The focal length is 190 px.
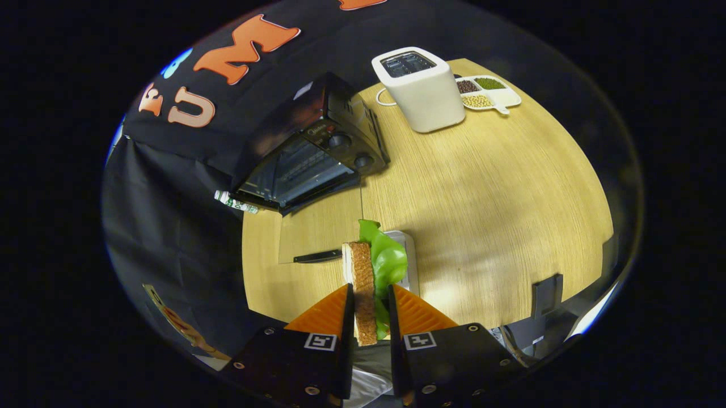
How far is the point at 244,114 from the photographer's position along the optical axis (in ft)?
1.747

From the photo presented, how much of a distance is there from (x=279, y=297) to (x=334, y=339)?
1.737 ft

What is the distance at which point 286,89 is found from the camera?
0.473 m

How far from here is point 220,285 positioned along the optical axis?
24.98 inches

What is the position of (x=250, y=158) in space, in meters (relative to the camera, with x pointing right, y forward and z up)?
(-0.239, 0.310, 0.123)

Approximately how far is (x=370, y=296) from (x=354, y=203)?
28.1cm

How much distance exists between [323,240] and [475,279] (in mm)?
323

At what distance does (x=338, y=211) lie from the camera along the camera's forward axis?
407 millimetres

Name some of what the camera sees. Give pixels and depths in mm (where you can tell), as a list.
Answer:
- small green-and-white packet [235,202]
- black toaster oven [329,133]: 240 mm
- sandwich [363,283]: 132 mm
- white slot toaster [422,88]: 216 mm
- small white tray [411,255]
- wooden table [488,204]: 255 mm

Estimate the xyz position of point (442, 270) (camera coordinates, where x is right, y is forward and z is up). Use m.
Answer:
(0.119, 0.269, -0.108)

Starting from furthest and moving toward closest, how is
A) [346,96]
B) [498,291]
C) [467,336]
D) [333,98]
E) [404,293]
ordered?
1. [346,96]
2. [333,98]
3. [498,291]
4. [404,293]
5. [467,336]

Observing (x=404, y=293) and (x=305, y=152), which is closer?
(x=404, y=293)

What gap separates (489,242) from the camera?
24.1cm

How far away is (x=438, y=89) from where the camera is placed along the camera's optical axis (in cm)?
21.6

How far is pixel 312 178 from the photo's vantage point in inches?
16.91

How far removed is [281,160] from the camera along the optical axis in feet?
1.618

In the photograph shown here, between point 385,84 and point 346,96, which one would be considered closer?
point 385,84

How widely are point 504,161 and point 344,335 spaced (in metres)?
0.351
